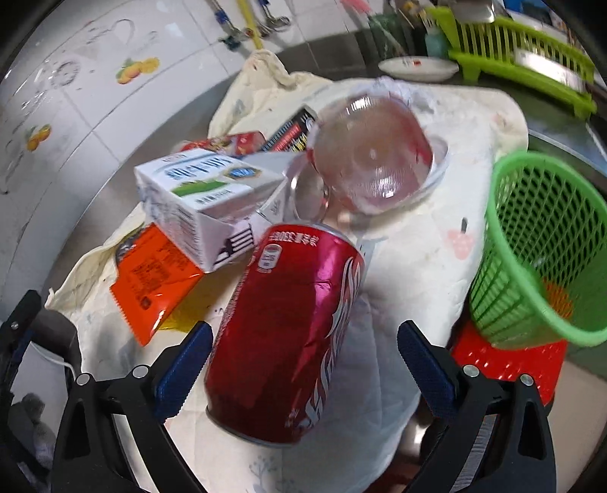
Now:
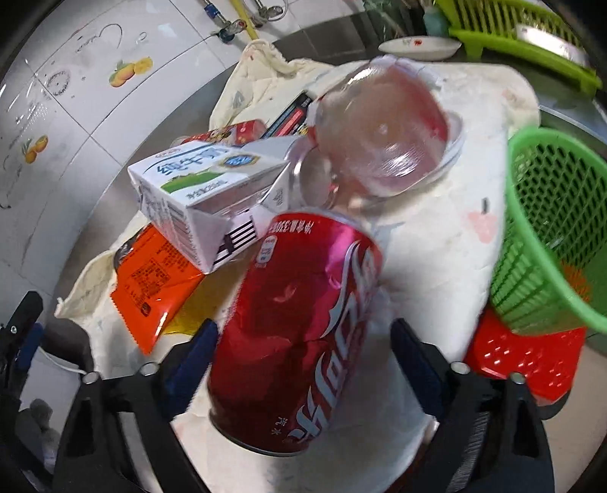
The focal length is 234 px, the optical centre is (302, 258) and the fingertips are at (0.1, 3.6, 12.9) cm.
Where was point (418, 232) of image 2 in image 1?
[399, 246]
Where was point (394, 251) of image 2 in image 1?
[376, 263]
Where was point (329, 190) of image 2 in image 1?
[321, 204]
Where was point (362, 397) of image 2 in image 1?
[345, 393]
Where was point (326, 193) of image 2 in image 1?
[318, 206]
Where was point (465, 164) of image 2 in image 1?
[449, 186]
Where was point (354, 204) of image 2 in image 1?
[343, 218]
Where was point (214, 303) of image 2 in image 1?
[208, 302]
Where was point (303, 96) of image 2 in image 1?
[302, 111]
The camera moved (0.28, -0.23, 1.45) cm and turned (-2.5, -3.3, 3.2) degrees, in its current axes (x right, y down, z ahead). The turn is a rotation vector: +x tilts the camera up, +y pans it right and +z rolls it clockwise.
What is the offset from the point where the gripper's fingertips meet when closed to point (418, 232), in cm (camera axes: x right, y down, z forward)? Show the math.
In image 1: (399, 246)
Lens distortion: small
With the camera's turn undone = (399, 246) rotated by (2.5, 3.3, -3.2) degrees = (414, 229)
Parallax in x = 414 - 418 = -4 px, too small to triangulate
Estimated depth: about 14.0 cm
Right of the camera: about 7.6 cm
Down from the camera: about -1.7 cm
Offset = (right, down, depth) - fingertips = (7.6, -1.7, 14.0) - (0.1, 3.6, 12.9) = (7.5, -5.3, 1.1) cm
If I closed now, would that point be between the fingertips? no
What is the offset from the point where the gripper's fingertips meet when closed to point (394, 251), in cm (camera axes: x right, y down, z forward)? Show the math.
In image 1: (376, 263)
Lens distortion: small
With the camera's turn undone = (376, 263) rotated by (2.5, 3.3, -3.2) degrees = (391, 248)
Parallax in x = 391 - 394 = -3 px, too small to triangulate
Estimated depth: about 14.2 cm
Right of the camera: about 5.9 cm
Down from the camera: about -0.5 cm
Offset = (right, down, depth) - fingertips = (5.9, -0.5, 14.2) - (0.1, 3.6, 12.9) = (5.8, -4.1, 1.3) cm
If I closed now, would that point be between the fingertips? no
